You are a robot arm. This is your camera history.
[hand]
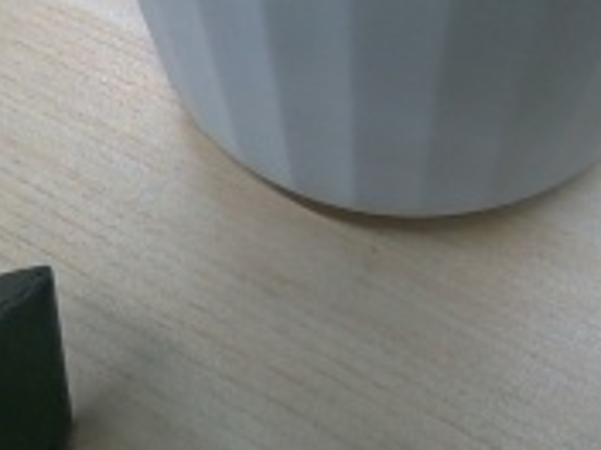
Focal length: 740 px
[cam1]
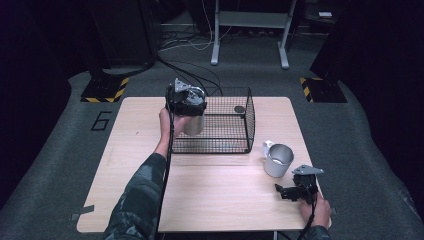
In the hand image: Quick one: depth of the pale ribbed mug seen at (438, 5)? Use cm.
6.9 centimeters
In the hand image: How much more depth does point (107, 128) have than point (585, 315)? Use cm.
2.2 centimeters
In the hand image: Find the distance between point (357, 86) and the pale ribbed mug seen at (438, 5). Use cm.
1.5 centimeters
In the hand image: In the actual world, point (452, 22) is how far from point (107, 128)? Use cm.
7.1 centimeters
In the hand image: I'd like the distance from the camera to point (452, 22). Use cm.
7.1 centimeters
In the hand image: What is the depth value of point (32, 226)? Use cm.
11.7 centimeters
